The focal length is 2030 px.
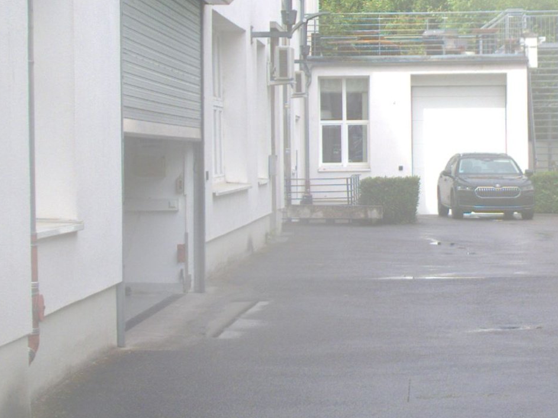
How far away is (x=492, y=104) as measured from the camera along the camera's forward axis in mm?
52112

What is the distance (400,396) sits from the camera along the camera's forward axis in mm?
13003

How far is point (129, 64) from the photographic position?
15.8 metres

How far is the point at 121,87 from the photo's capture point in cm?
1534

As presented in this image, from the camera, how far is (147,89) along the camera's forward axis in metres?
16.7

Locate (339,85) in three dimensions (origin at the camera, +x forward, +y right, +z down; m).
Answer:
(52.25, 1.57, -3.17)

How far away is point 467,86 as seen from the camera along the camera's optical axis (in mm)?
52114

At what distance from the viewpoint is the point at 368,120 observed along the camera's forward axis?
171ft

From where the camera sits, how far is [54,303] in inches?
471

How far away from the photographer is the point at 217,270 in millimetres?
22602

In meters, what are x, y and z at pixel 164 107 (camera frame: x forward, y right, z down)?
(18.05, -1.02, -0.89)

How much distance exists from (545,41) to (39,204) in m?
40.9

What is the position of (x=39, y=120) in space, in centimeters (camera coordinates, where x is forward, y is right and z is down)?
(1150, -135, -50)

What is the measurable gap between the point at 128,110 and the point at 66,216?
1961 millimetres

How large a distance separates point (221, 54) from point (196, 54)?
2.39 m

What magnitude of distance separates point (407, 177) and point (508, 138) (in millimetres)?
2862

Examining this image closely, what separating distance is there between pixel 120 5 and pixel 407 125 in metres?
36.5

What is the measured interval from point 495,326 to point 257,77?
33.6 ft
